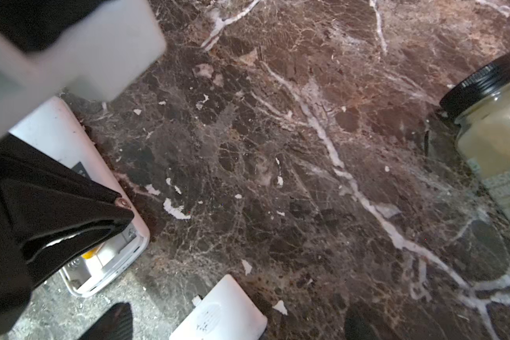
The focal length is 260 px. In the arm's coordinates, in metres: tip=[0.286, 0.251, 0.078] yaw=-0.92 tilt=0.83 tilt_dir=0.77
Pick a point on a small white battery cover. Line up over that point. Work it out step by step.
Small white battery cover: pixel (217, 333)
Going straight down, the gripper lands at: (247, 301)
Error right in the picture: about -0.017 m
Error up in the picture: about -0.015 m
Picture right, in the arm's axes = (cos(yaw), sin(yaw)) = (cos(-0.92), sin(-0.92)) = (0.606, -0.796)
Picture up, in the arm's axes = (-sin(yaw), cos(yaw)) = (0.796, 0.606)
Move = error right * picture right + error up * picture up = -0.017 * (0.606, -0.796) + (-0.015) * (0.796, 0.606) = (-0.022, 0.004) m
Target = tip + move = (0.286, 0.251) + (-0.022, 0.004) = (0.264, 0.255) m
Distance to move = sqrt((-0.022)^2 + 0.004^2) = 0.022 m
Lined up to begin with (within 0.02 m)? 0.022 >= 0.02, so no
